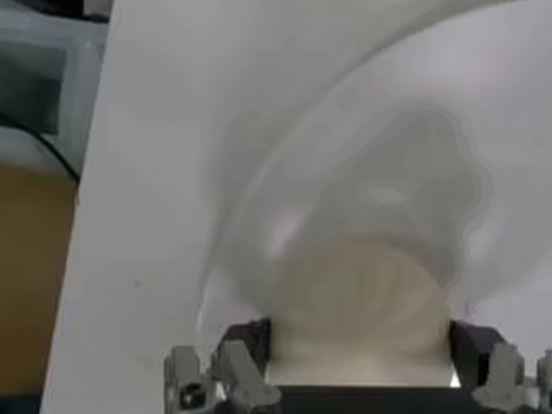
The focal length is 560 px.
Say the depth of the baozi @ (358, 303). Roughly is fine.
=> The depth is 9 inches.
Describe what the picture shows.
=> A gripper with dark fingertips is around a rounded cream-colored object with faint folds, by a shiny white round dish on a white surface, with a brown area and a dark cable at the left.
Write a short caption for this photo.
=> A robot gripper holds a pale, bun-like object over a round white dish.
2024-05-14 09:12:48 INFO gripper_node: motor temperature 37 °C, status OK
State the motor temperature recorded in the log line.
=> The motor temperature recorded is 37 °C.
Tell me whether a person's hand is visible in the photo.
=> No, none is visible.
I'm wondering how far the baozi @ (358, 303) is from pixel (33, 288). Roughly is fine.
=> Looks like 39 inches.
